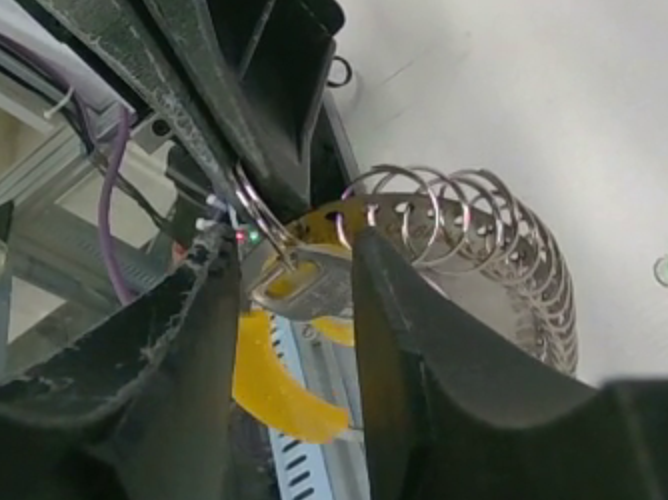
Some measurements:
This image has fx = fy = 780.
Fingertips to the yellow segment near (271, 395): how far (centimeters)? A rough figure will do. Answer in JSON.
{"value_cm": 8}
